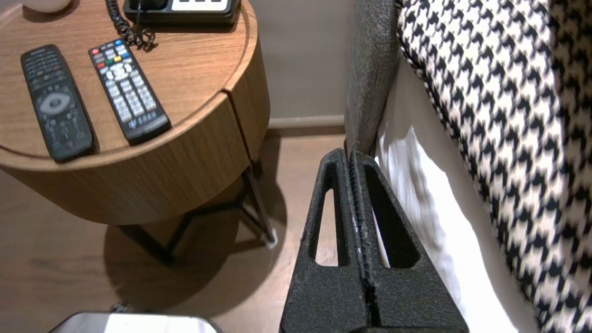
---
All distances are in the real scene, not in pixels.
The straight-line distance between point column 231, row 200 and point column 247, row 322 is thirty-three centimetres.
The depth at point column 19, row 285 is eighty-five centimetres.
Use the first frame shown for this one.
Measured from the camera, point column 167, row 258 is eighty-seven centimetres away.
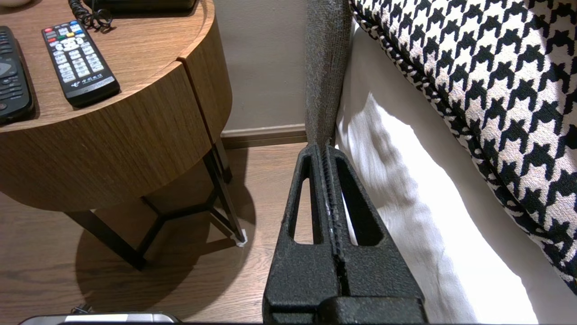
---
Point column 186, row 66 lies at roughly thirty-six centimetres from the camera.
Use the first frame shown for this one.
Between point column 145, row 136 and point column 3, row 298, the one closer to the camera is point column 145, row 136.
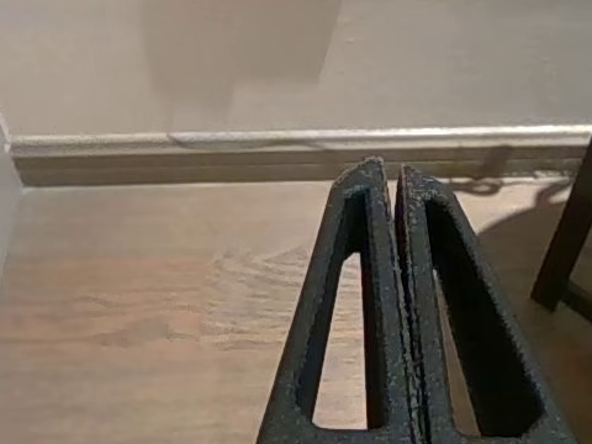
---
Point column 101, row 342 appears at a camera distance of eighty-one centimetres.
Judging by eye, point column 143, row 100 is eighty-four centimetres from the camera.
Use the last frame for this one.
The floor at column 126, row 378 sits seventy-eight centimetres from the camera.
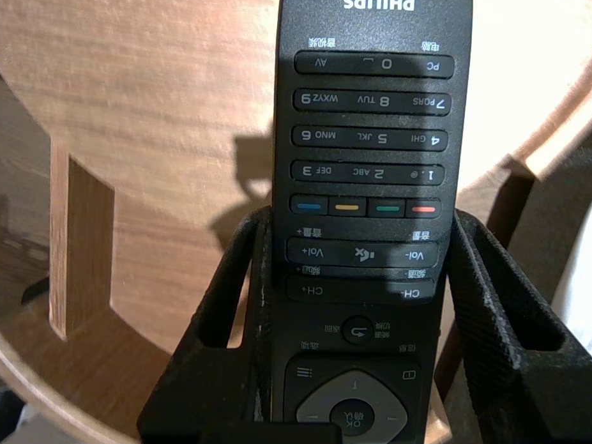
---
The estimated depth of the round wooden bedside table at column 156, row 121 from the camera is twenty-four centimetres.
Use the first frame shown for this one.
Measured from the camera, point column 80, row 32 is fifty-three centimetres away.
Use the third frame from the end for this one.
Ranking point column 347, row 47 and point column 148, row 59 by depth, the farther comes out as point column 347, row 47.
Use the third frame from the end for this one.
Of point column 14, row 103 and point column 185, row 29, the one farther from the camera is point column 185, row 29.
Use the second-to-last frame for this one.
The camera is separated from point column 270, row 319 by eighty-three centimetres.
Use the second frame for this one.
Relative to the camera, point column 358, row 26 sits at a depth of forty-two centimetres.
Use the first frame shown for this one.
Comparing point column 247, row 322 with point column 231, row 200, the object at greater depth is point column 231, row 200.
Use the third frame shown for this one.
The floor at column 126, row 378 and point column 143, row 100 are twenty-eight centimetres apart.
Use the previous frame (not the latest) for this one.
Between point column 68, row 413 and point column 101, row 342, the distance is eight centimetres.
